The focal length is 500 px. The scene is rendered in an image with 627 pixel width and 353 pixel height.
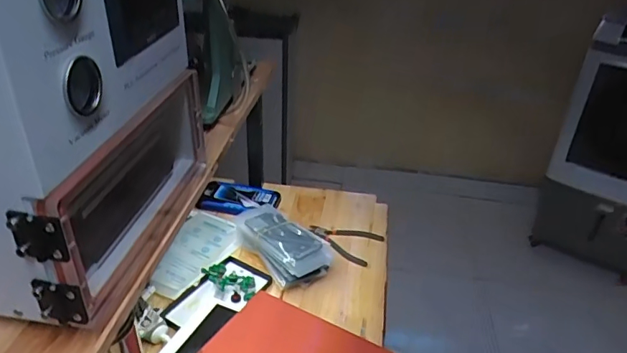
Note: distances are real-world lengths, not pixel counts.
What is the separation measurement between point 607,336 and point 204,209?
5.152ft

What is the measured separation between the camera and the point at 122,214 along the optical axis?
1.600 ft

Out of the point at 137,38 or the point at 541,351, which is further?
the point at 541,351

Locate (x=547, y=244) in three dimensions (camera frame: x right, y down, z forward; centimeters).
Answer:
(81.0, 23.4, 172.8)

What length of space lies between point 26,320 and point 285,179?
69.88 inches

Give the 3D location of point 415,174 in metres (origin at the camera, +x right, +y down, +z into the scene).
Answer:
(0.401, -0.007, 1.977)

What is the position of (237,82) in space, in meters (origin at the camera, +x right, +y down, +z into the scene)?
(-0.116, -0.144, 0.768)

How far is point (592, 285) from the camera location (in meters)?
1.736

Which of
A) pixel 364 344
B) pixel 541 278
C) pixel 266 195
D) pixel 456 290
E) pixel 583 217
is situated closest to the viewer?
pixel 364 344

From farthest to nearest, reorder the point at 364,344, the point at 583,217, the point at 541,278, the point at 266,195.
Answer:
the point at 541,278
the point at 583,217
the point at 266,195
the point at 364,344

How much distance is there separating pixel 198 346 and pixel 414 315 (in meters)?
1.680

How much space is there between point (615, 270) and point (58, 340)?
1.773 m

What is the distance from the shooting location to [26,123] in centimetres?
32.2

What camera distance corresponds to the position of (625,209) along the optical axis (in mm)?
1536

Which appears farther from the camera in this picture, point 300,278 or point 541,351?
point 541,351

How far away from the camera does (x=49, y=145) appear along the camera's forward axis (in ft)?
1.122

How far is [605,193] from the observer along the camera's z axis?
1.519 meters

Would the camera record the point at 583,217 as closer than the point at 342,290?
No

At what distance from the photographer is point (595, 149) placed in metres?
1.459

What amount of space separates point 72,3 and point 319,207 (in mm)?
727

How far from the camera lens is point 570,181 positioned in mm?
1533

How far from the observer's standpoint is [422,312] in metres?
2.249

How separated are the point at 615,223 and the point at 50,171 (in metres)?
1.668
